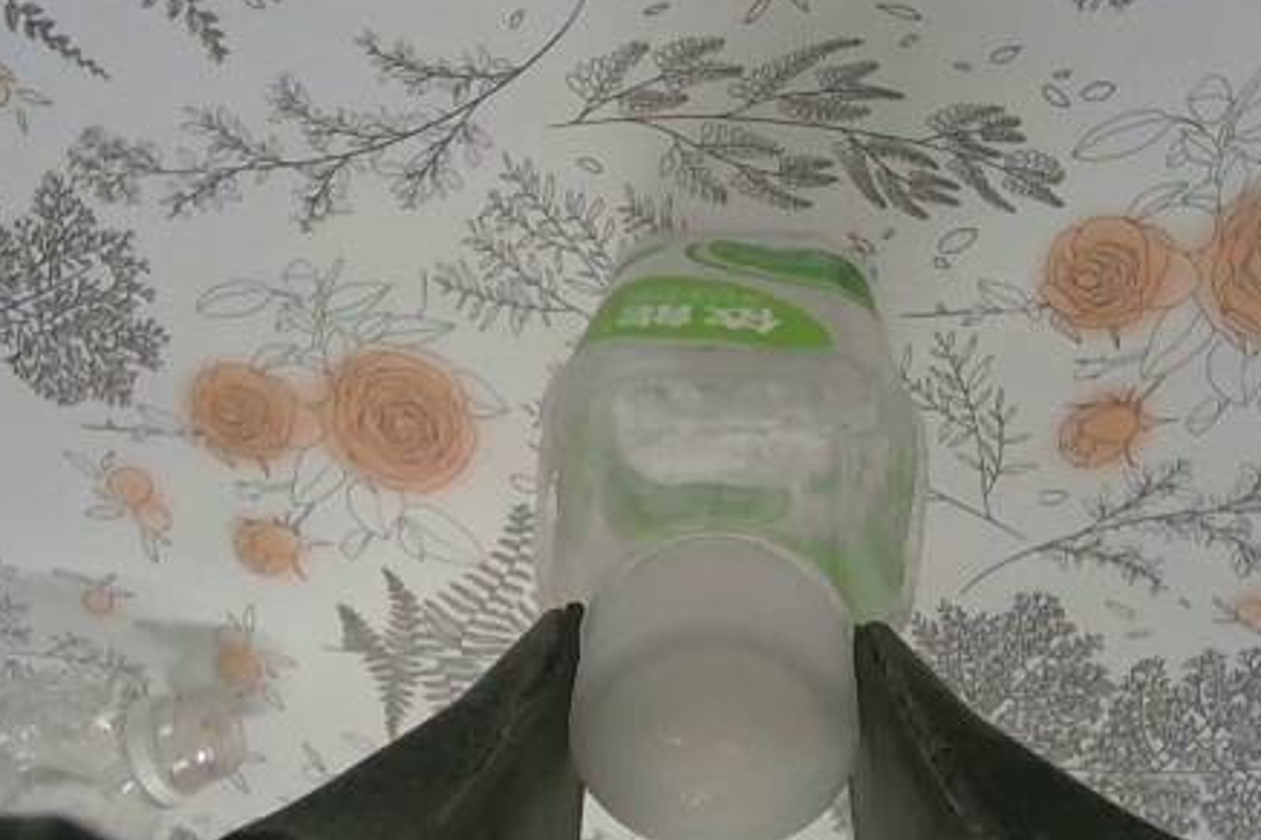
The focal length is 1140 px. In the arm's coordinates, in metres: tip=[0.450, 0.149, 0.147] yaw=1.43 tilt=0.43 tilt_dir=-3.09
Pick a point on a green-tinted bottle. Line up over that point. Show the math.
Green-tinted bottle: at (728, 451)
Going straight down, the gripper lands at: (719, 635)
Gap right in the picture ≈ -0.001 m
Gap up in the picture ≈ 0.016 m
Picture right, in the arm's axes = (cos(yaw), sin(yaw)) = (cos(1.43), sin(1.43)) = (0.140, 0.990)
Picture up, in the arm's axes = (-sin(yaw), cos(yaw)) = (-0.990, 0.140)
Move = gap right * picture right + gap up * picture up = -0.001 * (0.140, 0.990) + 0.016 * (-0.990, 0.140) = (-0.016, 0.001) m
Target = tip + move = (0.450, 0.149) + (-0.016, 0.001) = (0.434, 0.150) m
Distance to move = sqrt((-0.016)^2 + 0.001^2) = 0.016 m
Lined up before moving (within 0.02 m)? 0.016 < 0.02, so yes
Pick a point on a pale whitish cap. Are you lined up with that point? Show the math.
Pale whitish cap: at (714, 737)
Going straight down, the gripper lands at: (719, 635)
Gap right in the picture ≈ 0.003 m
Gap up in the picture ≈ 0.003 m
Picture right, in the arm's axes = (cos(yaw), sin(yaw)) = (cos(1.43), sin(1.43)) = (0.140, 0.990)
Picture up, in the arm's axes = (-sin(yaw), cos(yaw)) = (-0.990, 0.140)
Move = gap right * picture right + gap up * picture up = 0.003 * (0.140, 0.990) + 0.003 * (-0.990, 0.140) = (-0.003, 0.003) m
Target = tip + move = (0.450, 0.149) + (-0.003, 0.003) = (0.447, 0.152) m
Distance to move = sqrt((-0.003)^2 + 0.003^2) = 0.004 m
Lined up (within 0.02 m)? 0.004 < 0.02, so yes
